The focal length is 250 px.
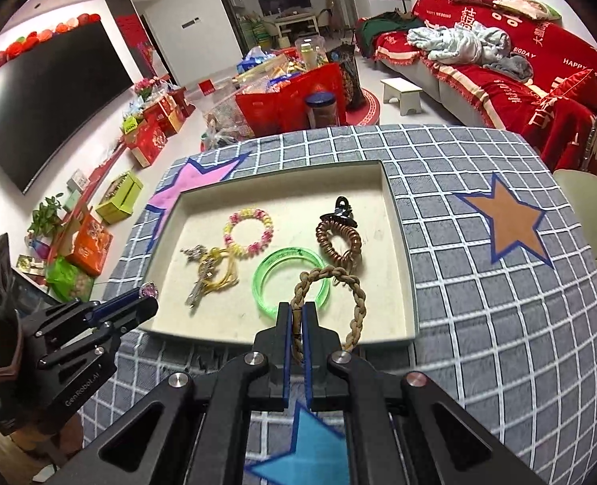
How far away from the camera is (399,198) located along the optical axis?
0.28 m

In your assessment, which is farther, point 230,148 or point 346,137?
point 230,148

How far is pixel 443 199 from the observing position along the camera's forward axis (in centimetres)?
26.7

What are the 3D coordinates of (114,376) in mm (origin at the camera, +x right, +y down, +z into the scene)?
(-243, 175, 219)

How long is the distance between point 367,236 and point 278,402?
220 mm

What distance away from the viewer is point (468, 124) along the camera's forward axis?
937mm

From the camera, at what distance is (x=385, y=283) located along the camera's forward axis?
0.732ft

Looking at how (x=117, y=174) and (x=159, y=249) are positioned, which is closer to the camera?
(x=159, y=249)

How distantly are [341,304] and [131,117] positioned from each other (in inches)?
112.26

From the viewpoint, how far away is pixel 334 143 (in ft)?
1.25

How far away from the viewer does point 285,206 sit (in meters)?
0.31

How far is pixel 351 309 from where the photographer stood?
0.22m

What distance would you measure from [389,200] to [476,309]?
149 millimetres

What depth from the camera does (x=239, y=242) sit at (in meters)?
0.29

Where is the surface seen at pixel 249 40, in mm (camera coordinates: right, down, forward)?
(-1005, -4286, 3802)

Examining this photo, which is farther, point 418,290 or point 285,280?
point 285,280

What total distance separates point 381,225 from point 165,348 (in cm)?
28.3

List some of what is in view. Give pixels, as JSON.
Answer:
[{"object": "checked table", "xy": [500, 316]}, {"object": "braided tan bracelet", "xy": [341, 292]}, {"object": "brown coiled hair tie", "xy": [339, 244]}]
